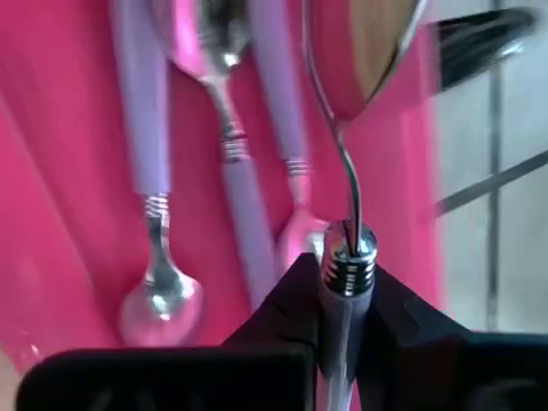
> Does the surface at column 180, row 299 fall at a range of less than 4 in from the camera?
No
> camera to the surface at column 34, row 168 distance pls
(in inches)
5.2 in, roughly.
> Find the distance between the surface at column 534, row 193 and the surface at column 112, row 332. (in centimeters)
It's about 229.7 cm.
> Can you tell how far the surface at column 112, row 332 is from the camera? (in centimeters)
Approximately 15.5 cm.
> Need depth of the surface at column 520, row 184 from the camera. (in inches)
The depth is 72.3 in.
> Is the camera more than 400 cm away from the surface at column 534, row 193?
No
